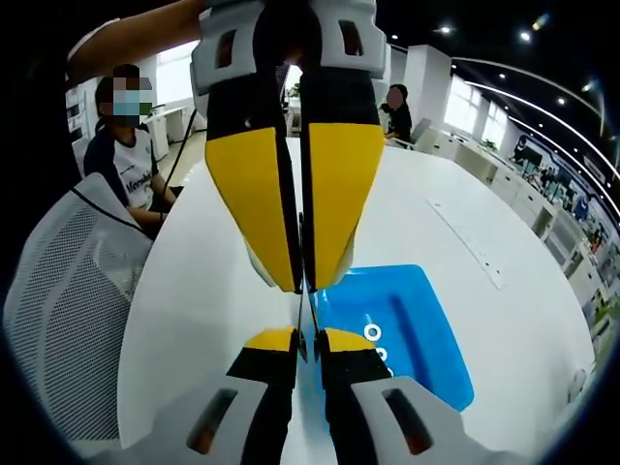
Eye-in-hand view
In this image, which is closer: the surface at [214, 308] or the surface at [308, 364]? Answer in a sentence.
In this photo, of the surface at [214, 308] and the surface at [308, 364], the one closer to the camera is the surface at [308, 364].
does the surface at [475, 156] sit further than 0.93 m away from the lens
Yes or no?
Yes.
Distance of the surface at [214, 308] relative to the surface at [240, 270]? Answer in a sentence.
From the surface at [240, 270] to the surface at [214, 308] it is 0.062 m.
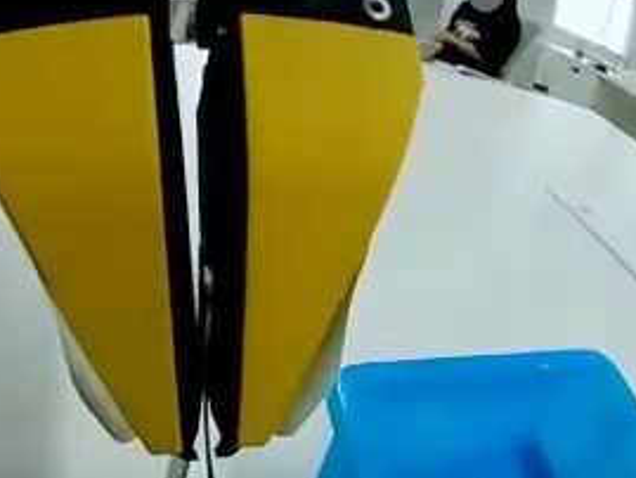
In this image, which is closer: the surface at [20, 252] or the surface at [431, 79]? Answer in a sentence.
In this photo, of the surface at [20, 252] and the surface at [431, 79], the one closer to the camera is the surface at [20, 252].
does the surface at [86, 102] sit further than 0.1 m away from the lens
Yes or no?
No.
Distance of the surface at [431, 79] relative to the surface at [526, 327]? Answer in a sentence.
From the surface at [526, 327] to the surface at [431, 79] it is 0.594 m.
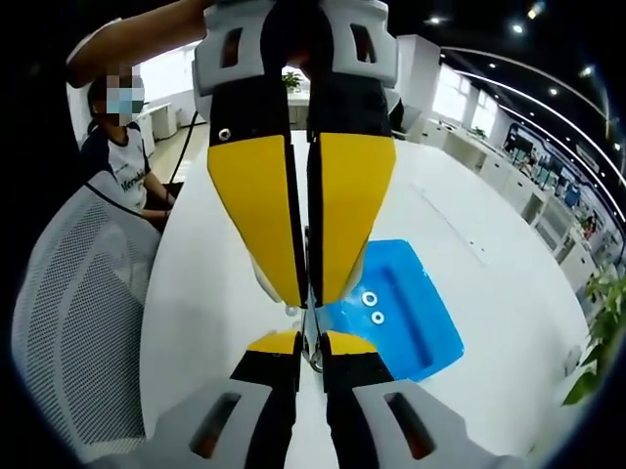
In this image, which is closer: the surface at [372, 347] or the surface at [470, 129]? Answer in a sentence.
In this photo, of the surface at [372, 347] and the surface at [470, 129], the one closer to the camera is the surface at [372, 347].
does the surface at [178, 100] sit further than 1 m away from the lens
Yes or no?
Yes.
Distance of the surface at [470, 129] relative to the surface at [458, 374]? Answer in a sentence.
From the surface at [458, 374] to the surface at [470, 129] it is 5.895 m.
